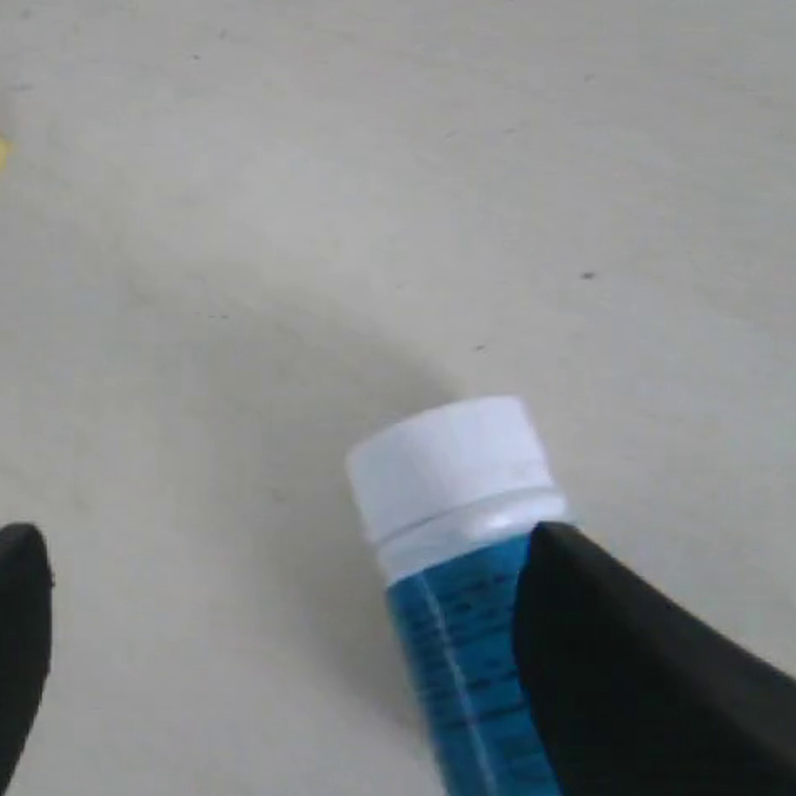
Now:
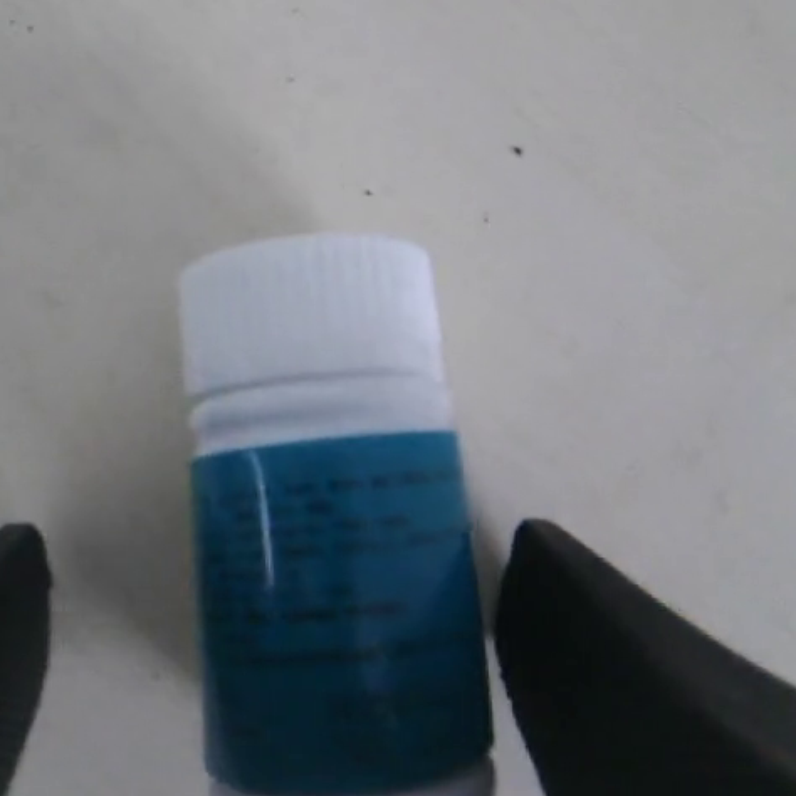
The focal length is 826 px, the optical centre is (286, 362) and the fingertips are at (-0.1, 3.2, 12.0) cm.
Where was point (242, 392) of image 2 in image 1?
[405, 533]
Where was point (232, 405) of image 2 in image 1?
[400, 545]
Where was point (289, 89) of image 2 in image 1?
[402, 291]
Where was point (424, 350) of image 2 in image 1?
[524, 469]
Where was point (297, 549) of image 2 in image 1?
[456, 640]
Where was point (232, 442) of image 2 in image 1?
[407, 570]
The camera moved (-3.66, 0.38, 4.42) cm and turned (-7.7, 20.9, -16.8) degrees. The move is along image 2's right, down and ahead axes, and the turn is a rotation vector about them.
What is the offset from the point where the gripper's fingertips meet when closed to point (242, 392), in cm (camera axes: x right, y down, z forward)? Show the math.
Match in image 1: (405, 533)
Lens distortion: small
With the camera's turn undone = (405, 533) rotated by (7.7, -20.9, 16.8) degrees = (65, 405)
Disparity in x = 65 − 242 = -177 px
Pixels from centre = 65 − 286 = -221 px
Depth = (focal length × move right − pixels from centre × move ahead) ÷ disparity = (826 × (-3.66) − (-221) × 4.42) ÷ (-177) = (-3023.16 − (-976.82)) ÷ (-177) = -2046.34 ÷ (-177) = 11.6 cm
Right of the camera = (x − centre x) × depth ÷ focal length = (242 − 286) × 11.6 ÷ 826 = -0.6 cm
Down from the camera = (y − centre y) × depth ÷ focal length = (392 − 362) × 11.6 ÷ 826 = 0.4 cm
Offset = (right, down, depth) − fingertips = (-0.6, 0.4, 11.6) − (-0.1, 3.2, 12.0) = (-0.5, -2.8, -0.4) cm
Would the fingertips close on that exact spot? no
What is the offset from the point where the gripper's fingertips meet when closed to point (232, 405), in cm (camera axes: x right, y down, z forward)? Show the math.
Match in image 1: (400, 545)
Lens distortion: small
With the camera's turn undone = (400, 545) rotated by (7.7, -20.9, 16.8) degrees = (57, 415)
Disparity in x = 57 − 232 = -175 px
Pixels from centre = 57 − 286 = -229 px
Depth = (focal length × move right − pixels from centre × move ahead) ÷ disparity = (826 × (-3.66) − (-229) × 4.42) ÷ (-175) = (-3023.16 − (-1012.18)) ÷ (-175) = -2010.98 ÷ (-175) = 11.5 cm
Right of the camera = (x − centre x) × depth ÷ focal length = (232 − 286) × 11.5 ÷ 826 = -0.8 cm
Down from the camera = (y − centre y) × depth ÷ focal length = (405 − 362) × 11.5 ÷ 826 = 0.6 cm
Offset = (right, down, depth) − fingertips = (-0.8, 0.6, 11.5) − (-0.1, 3.2, 12.0) = (-0.7, -2.6, -0.5) cm
Would the fingertips close on that exact spot? no
